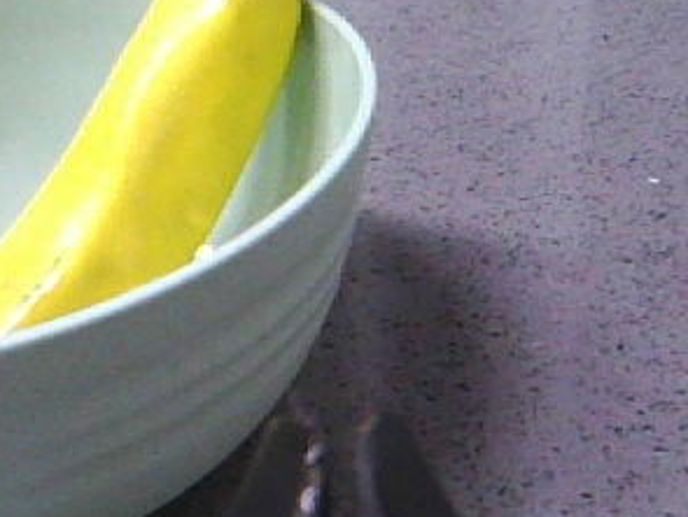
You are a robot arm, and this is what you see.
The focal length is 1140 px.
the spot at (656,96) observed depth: 45cm
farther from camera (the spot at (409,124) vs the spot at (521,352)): the spot at (409,124)
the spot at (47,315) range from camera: 27cm
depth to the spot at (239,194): 30cm
